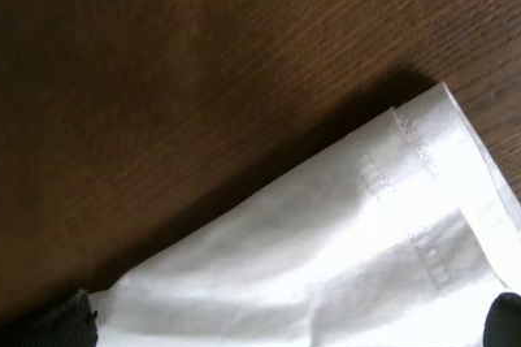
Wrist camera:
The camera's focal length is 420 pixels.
* **the white cloth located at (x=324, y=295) forward separation from the gripper tips along the gripper's axis (cm):** 6
